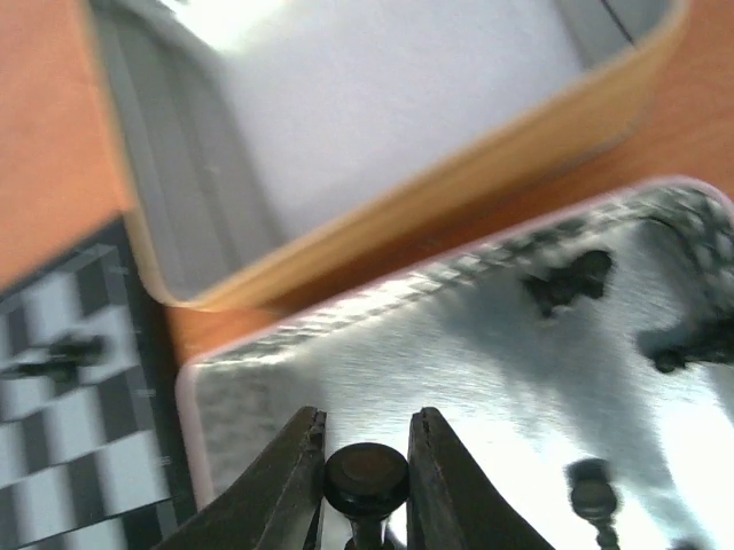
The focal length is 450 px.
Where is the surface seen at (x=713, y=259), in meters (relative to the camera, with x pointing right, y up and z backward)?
(0.098, 0.004, -0.125)

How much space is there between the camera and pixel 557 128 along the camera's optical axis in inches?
5.04

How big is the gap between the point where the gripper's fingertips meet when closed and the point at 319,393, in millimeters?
99

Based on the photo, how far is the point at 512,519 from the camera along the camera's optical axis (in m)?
0.05

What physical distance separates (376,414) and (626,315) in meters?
0.10

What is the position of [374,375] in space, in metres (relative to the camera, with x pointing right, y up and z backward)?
(0.003, -0.041, -0.182)

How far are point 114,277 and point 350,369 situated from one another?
0.442ft

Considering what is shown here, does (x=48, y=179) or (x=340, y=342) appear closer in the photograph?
(x=340, y=342)

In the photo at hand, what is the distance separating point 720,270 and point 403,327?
0.10m

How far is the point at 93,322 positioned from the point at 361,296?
164 millimetres

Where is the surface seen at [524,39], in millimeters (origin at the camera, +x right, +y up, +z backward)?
(62, 91, -173)

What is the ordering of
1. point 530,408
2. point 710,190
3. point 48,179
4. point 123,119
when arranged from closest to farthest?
point 710,190 → point 530,408 → point 123,119 → point 48,179

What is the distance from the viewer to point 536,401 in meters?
0.16

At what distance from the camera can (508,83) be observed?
0.572 ft

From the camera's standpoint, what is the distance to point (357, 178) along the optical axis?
7.70 inches

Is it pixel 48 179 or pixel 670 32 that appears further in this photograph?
pixel 48 179

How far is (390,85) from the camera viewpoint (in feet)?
0.64

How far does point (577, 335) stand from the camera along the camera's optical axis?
15.5 cm

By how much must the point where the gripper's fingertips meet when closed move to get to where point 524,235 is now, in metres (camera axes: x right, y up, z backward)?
(0.043, 0.043, -0.031)

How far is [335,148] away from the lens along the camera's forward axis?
0.661ft

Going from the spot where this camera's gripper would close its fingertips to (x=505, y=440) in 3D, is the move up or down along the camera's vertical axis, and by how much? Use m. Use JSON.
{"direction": "down", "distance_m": 0.028}

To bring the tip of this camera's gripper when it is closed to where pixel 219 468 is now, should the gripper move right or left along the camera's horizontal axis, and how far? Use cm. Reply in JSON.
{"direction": "left", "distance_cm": 5.4}

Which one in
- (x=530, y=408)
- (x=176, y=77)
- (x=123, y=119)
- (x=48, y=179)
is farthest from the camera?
(x=48, y=179)

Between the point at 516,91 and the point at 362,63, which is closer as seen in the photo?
the point at 516,91

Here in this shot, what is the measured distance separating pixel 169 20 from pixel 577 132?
0.21 m

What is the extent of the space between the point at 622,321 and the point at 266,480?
0.441ft

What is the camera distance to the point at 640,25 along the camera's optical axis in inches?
5.59
